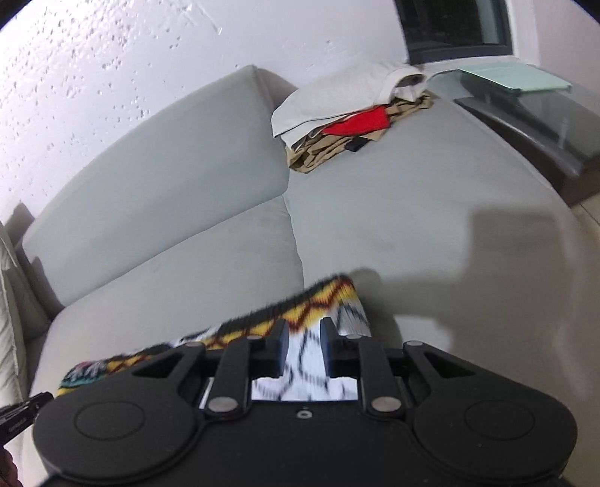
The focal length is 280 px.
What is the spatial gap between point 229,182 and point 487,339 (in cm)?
44.8

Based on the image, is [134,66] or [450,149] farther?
[134,66]

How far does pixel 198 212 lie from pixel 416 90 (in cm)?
41.9

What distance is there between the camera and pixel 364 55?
18.52 inches

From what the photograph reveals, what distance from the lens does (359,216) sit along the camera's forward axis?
11.52 inches

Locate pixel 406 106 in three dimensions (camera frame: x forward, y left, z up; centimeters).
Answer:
(31.6, -13.3, 20.2)

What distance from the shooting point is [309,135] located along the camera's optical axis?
1.156 feet

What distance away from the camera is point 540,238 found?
173 mm

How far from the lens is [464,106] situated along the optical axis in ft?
1.557

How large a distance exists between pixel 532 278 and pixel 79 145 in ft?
2.833

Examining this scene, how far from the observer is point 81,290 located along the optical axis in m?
0.563

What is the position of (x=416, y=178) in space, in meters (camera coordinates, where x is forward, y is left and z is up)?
(0.270, -0.116, 0.083)

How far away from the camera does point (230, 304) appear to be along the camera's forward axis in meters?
0.352

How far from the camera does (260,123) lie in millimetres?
430

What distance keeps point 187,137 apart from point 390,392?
1.659ft

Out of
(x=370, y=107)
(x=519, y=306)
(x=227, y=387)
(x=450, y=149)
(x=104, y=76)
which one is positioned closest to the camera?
(x=227, y=387)

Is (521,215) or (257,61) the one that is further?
(257,61)

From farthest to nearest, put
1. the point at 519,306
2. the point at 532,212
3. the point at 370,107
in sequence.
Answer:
the point at 370,107, the point at 532,212, the point at 519,306

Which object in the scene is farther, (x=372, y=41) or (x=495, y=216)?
(x=372, y=41)

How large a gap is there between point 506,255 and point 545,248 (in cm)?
3.9

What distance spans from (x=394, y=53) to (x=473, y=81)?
18.8 centimetres

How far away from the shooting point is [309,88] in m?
0.387

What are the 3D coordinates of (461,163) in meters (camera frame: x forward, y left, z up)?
(0.250, -0.163, 0.100)
